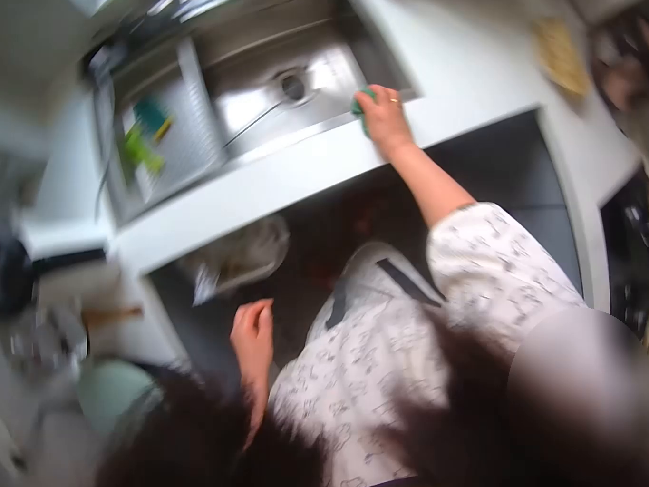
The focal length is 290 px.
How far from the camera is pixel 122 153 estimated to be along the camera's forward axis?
22.04 inches

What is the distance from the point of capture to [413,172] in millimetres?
407

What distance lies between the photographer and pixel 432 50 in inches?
18.58

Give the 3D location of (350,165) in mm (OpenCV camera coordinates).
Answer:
(46, -138, 508)

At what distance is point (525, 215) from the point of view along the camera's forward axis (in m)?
0.892

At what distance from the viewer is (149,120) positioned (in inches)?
22.26

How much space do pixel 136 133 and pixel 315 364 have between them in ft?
2.083

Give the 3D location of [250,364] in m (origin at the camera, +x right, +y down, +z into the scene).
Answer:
(-0.113, 0.186, 0.411)

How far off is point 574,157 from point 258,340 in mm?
820

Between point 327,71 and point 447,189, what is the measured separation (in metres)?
0.507

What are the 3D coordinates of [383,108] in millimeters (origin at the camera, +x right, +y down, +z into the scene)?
(97, -221, 440)

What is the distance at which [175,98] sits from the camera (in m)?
0.569

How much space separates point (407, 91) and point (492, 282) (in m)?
0.444

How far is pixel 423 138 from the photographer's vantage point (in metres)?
0.525

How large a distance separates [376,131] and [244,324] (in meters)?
0.385

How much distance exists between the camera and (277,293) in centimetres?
124.6

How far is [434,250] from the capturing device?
31.9cm
